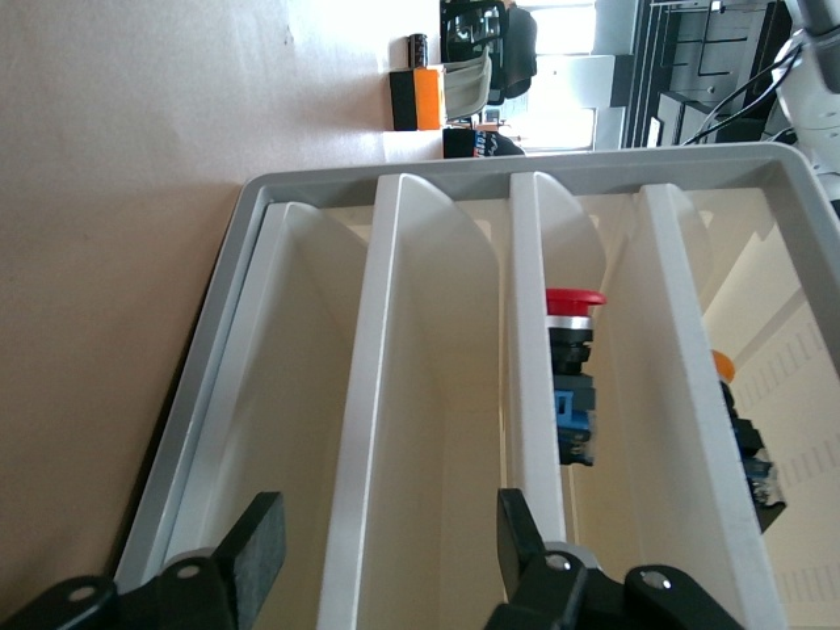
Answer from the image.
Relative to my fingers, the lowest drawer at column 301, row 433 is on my left.
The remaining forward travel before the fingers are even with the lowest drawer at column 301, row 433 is 121 mm.
